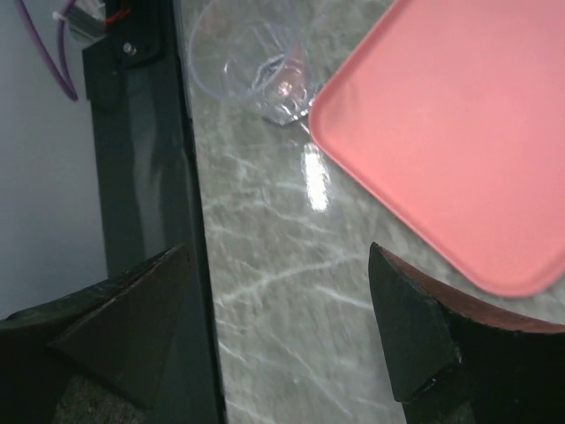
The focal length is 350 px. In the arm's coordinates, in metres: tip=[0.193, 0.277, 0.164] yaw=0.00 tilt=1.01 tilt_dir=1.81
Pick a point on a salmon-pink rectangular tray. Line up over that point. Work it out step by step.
Salmon-pink rectangular tray: at (442, 112)
Going straight down, the gripper lands at: (348, 247)
Gap right in the picture ≈ 0.077 m
Gap up in the picture ≈ 0.105 m
Picture right, in the arm's axes = (cos(yaw), sin(yaw)) = (cos(0.00), sin(0.00)) = (1.000, 0.000)
Picture up, in the arm's axes = (-sin(yaw), cos(yaw)) = (0.000, 1.000)
Move = gap right * picture right + gap up * picture up = 0.077 * (1.000, 0.000) + 0.105 * (0.000, 1.000) = (0.077, 0.105) m
Target = tip + move = (0.193, 0.277) + (0.077, 0.105) = (0.270, 0.382) m
Length of the move = sqrt(0.077^2 + 0.105^2) = 0.130 m
Lined up before moving (within 0.02 m)? 0.130 >= 0.02, so no
